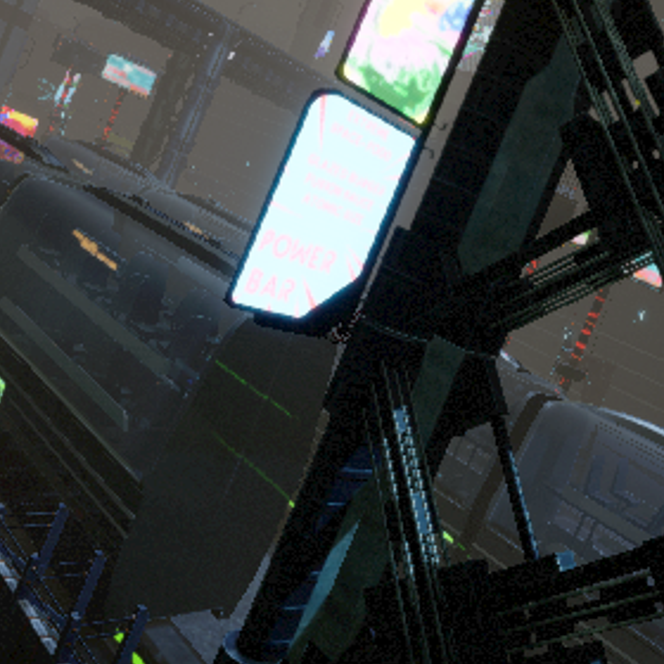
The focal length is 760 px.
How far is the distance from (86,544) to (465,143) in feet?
29.7

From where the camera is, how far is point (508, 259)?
445 centimetres

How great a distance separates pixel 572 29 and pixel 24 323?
1231 centimetres

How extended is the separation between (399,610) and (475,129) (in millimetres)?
2967

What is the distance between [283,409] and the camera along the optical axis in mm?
11873

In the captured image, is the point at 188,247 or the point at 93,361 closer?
the point at 188,247

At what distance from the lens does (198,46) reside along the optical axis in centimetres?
3269

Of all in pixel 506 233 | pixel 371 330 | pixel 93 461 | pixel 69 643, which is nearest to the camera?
pixel 371 330

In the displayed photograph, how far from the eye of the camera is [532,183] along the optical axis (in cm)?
527

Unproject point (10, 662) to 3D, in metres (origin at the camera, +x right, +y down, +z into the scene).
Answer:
(-3.66, 3.80, 10.05)

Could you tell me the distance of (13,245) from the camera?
16.5m

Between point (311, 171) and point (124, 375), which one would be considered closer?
point (311, 171)

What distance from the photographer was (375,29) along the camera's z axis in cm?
415

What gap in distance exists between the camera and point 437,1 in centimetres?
433

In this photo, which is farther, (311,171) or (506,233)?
(506,233)

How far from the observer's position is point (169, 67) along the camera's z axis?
34804 mm

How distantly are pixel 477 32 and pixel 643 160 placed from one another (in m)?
54.2

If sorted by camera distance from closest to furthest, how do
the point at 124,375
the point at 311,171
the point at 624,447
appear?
1. the point at 311,171
2. the point at 124,375
3. the point at 624,447

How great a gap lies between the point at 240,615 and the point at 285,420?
16.7ft

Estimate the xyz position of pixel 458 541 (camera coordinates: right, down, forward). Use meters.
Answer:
(2.57, 4.02, 15.10)

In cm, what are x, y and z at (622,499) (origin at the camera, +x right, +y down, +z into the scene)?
(574, 322, 1456)

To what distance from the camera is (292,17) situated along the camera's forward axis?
76.3 meters

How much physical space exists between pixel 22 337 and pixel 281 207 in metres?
13.2
